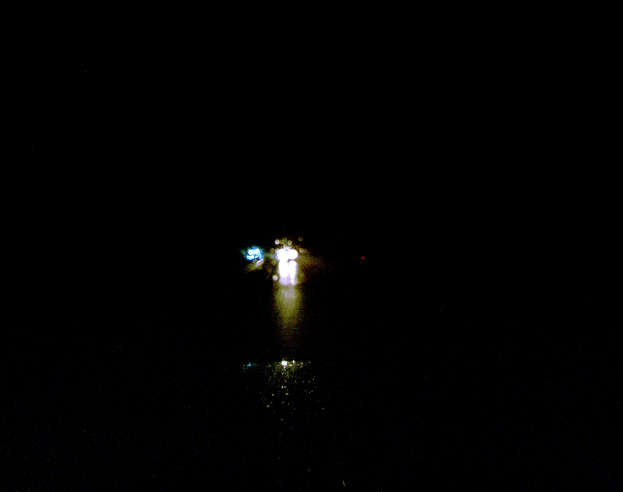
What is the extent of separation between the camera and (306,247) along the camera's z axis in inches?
1711

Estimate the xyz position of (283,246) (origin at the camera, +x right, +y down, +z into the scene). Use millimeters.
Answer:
(-7951, -660, 59699)

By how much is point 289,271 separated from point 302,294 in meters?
7.59

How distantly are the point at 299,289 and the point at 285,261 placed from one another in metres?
19.4

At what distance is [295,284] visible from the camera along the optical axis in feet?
32.9

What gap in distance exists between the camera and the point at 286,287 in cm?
915

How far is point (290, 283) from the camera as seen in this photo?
1041cm

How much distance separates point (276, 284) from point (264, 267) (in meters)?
7.85

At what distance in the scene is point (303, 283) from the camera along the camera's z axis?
10.2 metres

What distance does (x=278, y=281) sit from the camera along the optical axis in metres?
10.9

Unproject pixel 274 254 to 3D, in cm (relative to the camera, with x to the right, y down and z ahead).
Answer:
(-918, 132, 5248)

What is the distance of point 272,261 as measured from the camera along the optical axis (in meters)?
25.6

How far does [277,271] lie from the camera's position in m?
15.7

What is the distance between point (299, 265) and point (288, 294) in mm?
11796

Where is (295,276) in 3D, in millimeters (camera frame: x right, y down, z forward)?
(-996, 1616, 12530)

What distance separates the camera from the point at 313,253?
4380 centimetres
